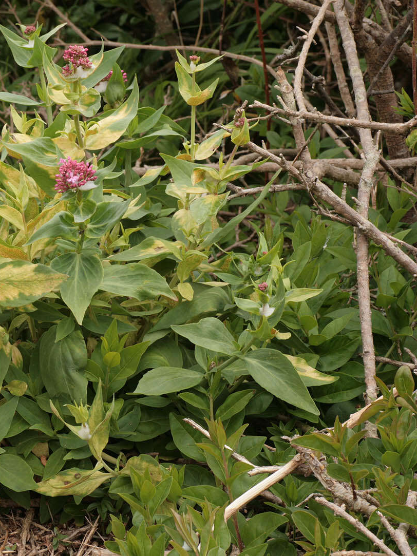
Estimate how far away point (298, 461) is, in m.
2.252
